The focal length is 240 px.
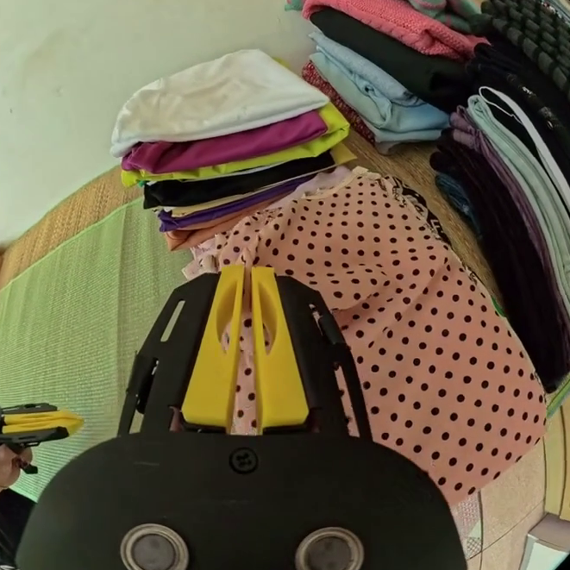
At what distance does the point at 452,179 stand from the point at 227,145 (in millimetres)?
372

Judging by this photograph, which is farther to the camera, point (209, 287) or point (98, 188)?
point (98, 188)

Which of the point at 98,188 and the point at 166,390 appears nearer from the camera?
the point at 166,390

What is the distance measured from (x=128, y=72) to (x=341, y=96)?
0.584 m

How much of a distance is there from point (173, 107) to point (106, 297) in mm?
386

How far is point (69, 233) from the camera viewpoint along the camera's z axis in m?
0.545

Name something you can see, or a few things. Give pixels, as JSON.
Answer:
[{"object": "pink polka dot short sleeve", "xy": [416, 318]}]

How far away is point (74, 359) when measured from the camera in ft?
1.173

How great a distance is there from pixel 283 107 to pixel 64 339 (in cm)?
61.5

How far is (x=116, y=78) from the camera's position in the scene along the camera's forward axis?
41.2 cm

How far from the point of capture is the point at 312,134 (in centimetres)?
26.3

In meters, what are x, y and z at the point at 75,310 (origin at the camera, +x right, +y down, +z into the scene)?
(-0.472, 0.064, 0.412)

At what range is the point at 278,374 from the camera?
72mm

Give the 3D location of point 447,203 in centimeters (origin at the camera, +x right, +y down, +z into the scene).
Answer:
(29.9, -14.1, 37.5)

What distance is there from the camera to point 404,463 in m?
0.048

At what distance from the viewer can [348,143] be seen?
461 mm

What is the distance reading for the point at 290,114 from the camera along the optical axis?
25.7cm

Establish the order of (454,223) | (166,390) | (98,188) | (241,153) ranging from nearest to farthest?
1. (166,390)
2. (241,153)
3. (454,223)
4. (98,188)
